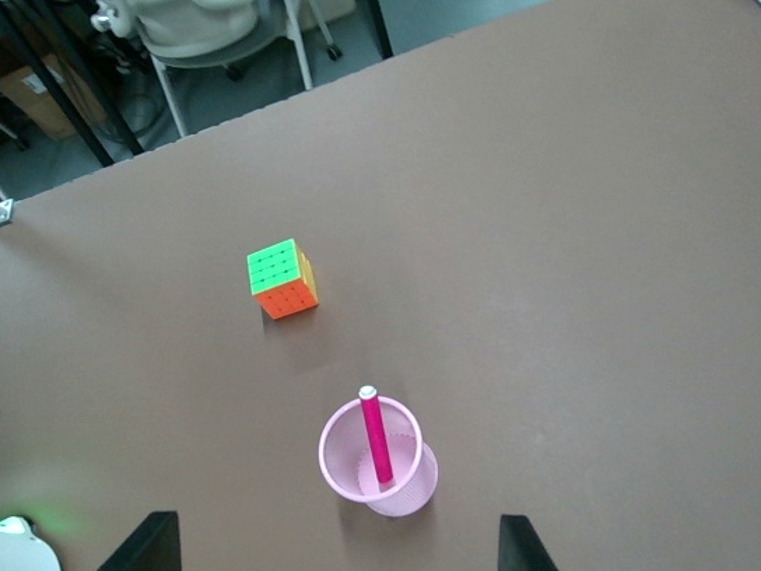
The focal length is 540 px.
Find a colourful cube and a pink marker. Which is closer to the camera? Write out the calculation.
Colourful cube: pixel (281, 280), depth ≈ 61.3 cm
Pink marker: pixel (372, 413), depth ≈ 46.2 cm
Depths: 46.2 < 61.3
Closer: pink marker
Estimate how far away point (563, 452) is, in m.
0.503
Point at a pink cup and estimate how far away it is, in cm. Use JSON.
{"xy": [344, 451], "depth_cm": 50.6}
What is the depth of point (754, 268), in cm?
53.1
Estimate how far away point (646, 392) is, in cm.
50.6
